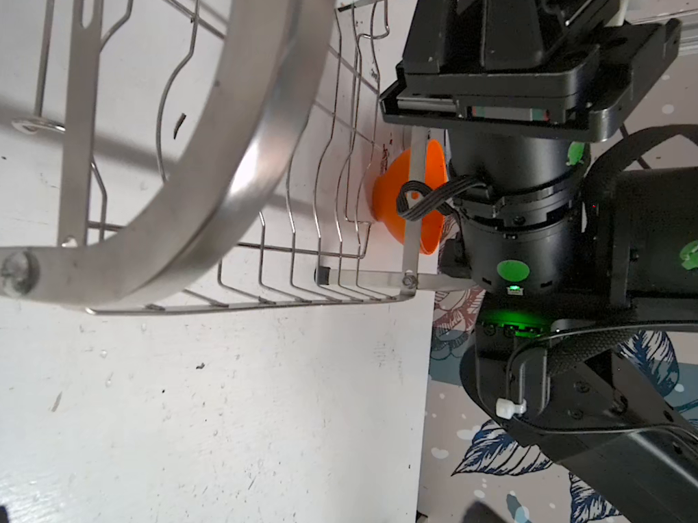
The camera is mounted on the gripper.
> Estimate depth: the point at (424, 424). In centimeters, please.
roughly 79.4 centimeters
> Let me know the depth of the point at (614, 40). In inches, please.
roughly 8.3 inches
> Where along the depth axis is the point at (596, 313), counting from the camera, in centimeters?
roughly 27.7 centimeters
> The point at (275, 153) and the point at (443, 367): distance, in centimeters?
roughly 82.1 centimeters
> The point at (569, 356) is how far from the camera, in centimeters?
roughly 27.7 centimeters
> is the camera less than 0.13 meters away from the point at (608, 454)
no
